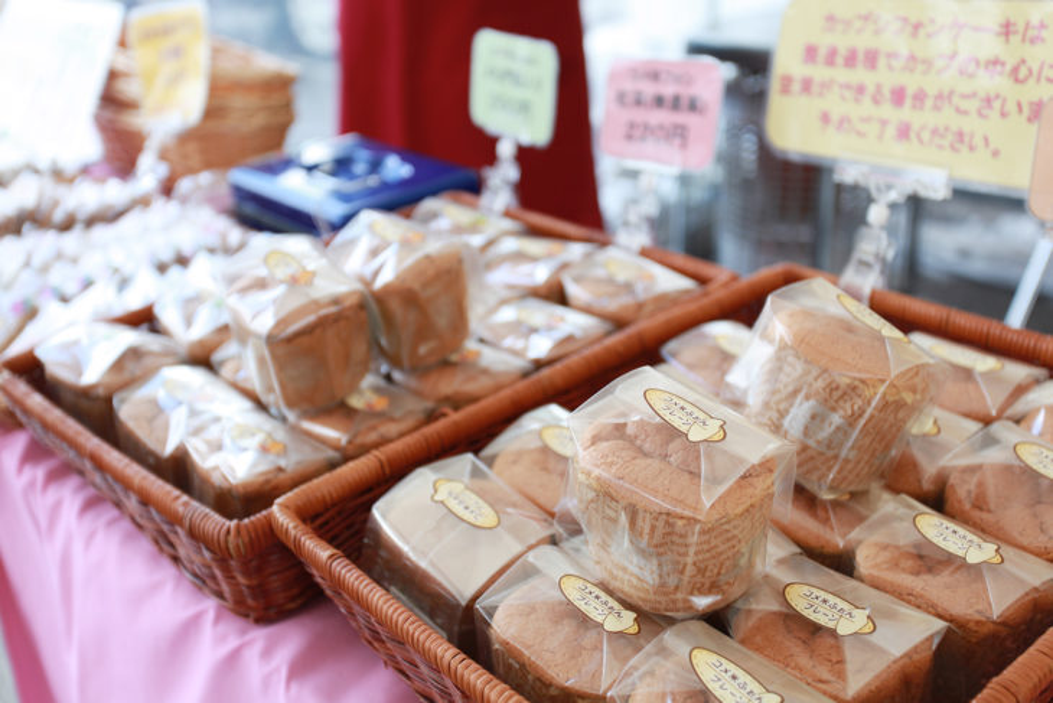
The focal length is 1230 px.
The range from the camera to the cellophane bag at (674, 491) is 54.2 centimeters.
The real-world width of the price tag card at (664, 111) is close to 7.9 centimeters.
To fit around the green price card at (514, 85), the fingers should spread 6.7 centimeters.
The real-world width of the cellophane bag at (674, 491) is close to 10.0 centimeters.
